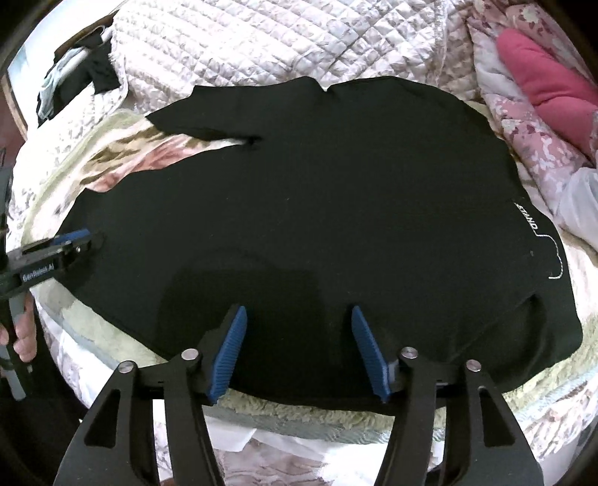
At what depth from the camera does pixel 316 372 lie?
0.341ft

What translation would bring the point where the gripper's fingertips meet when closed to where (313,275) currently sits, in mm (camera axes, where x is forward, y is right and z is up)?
(3, 8, 22)

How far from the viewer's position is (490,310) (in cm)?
9.9

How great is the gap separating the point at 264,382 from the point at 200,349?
45mm

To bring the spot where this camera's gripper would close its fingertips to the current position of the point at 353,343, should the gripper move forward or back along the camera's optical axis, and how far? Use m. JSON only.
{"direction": "back", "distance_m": 0.020}

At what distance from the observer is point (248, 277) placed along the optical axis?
0.452 ft

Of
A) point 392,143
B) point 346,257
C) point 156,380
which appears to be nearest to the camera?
point 156,380

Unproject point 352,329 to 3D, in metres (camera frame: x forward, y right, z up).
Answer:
(0.111, 0.028, -0.041)

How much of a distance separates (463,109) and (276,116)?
27.0 cm

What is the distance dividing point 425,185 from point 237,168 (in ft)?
0.526

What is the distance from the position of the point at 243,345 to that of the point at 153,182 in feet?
0.697

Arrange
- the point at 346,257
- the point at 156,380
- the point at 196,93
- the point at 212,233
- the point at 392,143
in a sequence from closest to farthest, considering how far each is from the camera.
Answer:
the point at 156,380, the point at 346,257, the point at 212,233, the point at 392,143, the point at 196,93

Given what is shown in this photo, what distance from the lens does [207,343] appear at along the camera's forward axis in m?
0.082

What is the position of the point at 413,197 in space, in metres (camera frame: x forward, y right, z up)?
(0.147, 0.083, 0.038)

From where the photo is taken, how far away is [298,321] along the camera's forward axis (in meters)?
0.119

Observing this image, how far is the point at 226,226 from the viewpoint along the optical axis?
0.161 m

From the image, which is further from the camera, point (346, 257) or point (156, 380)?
point (346, 257)

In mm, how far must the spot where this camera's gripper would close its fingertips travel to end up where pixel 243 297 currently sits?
35

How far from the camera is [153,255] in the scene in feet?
0.521

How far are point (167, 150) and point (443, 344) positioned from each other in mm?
373

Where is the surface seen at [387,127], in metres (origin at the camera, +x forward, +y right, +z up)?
(0.201, 0.092, 0.127)

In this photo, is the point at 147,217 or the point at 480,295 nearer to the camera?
the point at 480,295

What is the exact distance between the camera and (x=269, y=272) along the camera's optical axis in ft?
0.452

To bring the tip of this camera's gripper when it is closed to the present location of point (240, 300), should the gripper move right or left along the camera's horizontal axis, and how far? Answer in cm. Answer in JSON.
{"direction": "left", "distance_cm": 3.5}

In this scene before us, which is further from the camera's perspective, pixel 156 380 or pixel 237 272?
pixel 237 272

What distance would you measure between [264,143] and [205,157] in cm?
6.7

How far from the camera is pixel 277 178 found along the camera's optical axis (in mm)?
180
